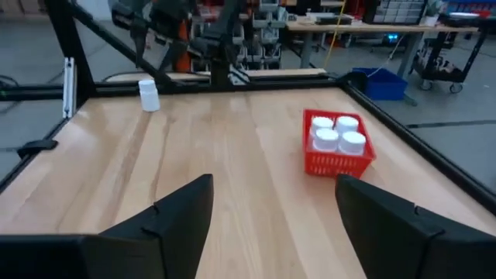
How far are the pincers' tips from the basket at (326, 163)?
32 centimeters
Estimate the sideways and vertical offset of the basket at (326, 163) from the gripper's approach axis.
right 12 centimeters / down 12 centimeters
